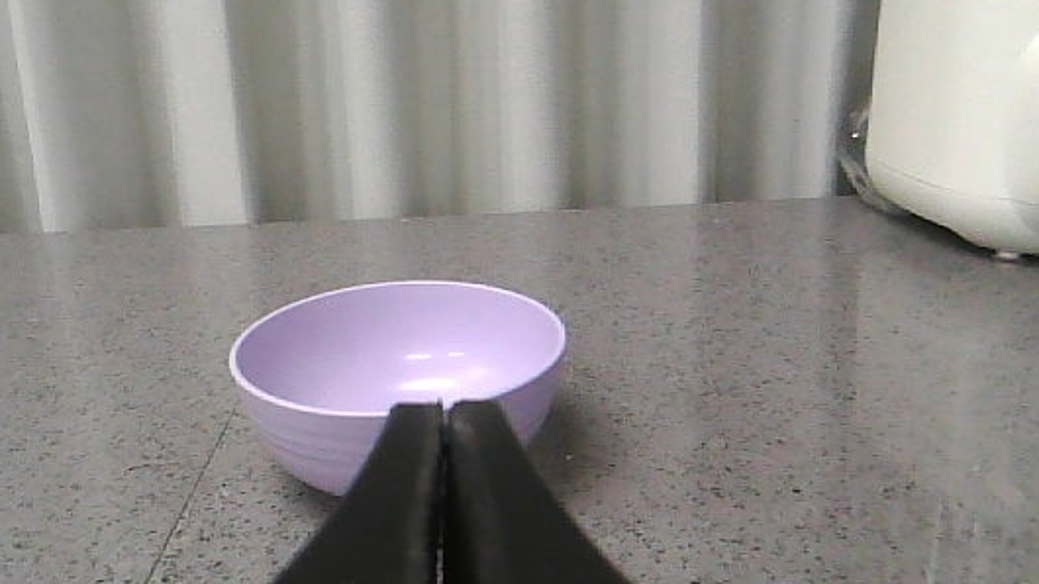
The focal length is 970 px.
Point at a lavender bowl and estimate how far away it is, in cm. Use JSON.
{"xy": [320, 367], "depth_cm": 42.7}
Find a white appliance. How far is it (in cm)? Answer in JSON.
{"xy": [973, 85], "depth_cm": 57.9}
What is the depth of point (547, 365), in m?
0.350
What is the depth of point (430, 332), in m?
0.443
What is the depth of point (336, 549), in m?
0.082
